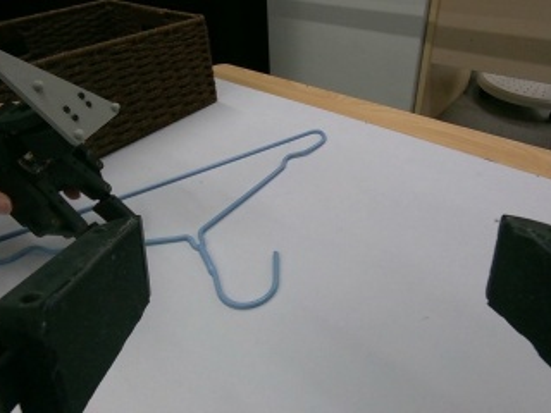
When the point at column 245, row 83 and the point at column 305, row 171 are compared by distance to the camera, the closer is the point at column 305, row 171.
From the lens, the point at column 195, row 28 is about 19.3 inches away.
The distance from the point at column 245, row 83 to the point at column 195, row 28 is 6.7 inches.
